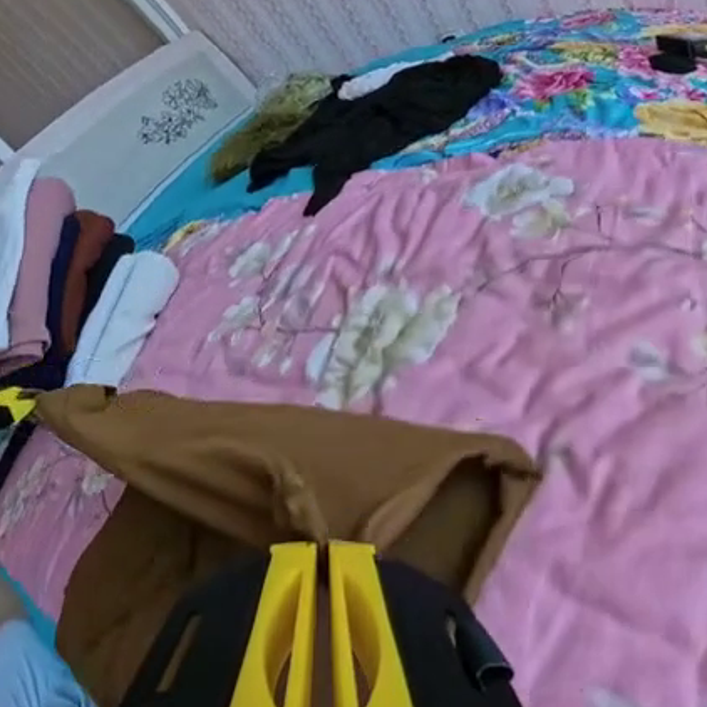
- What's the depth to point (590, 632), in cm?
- Its depth is about 19.3 cm.
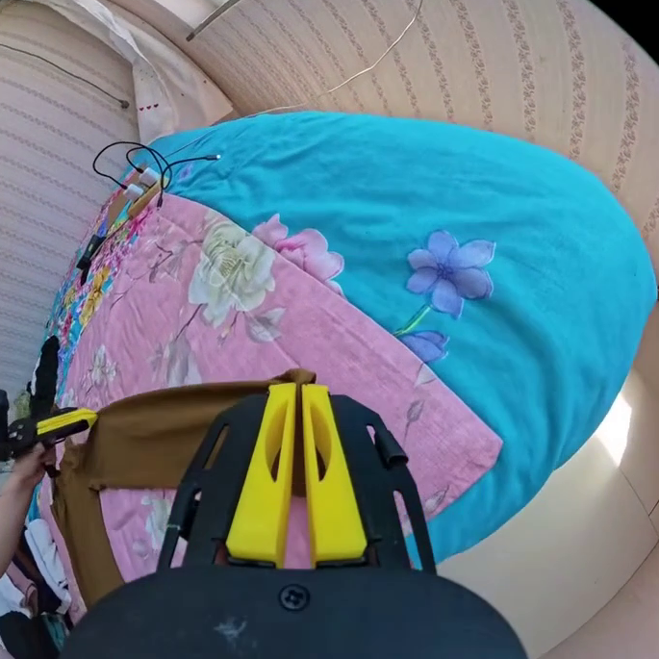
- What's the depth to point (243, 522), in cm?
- Its depth is about 5.4 cm.
